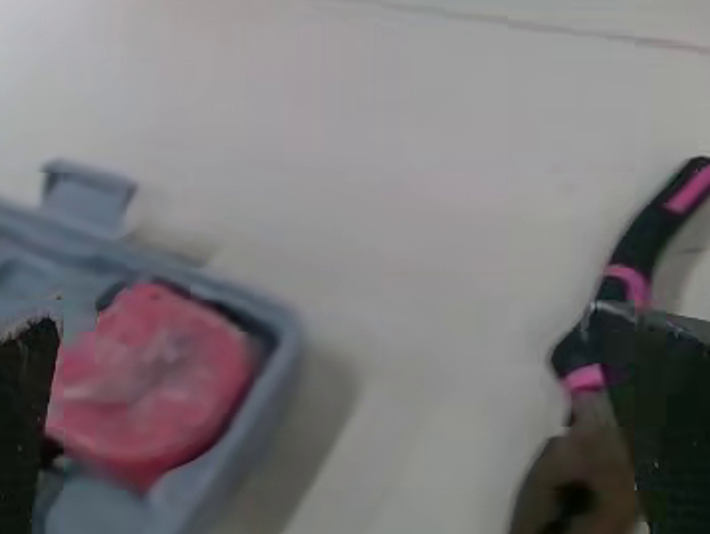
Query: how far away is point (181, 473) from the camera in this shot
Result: around 19 cm
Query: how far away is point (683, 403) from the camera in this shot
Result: around 9 cm
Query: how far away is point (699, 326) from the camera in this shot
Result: around 9 cm
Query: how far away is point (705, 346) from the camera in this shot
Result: around 8 cm
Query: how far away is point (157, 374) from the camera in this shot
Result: around 21 cm
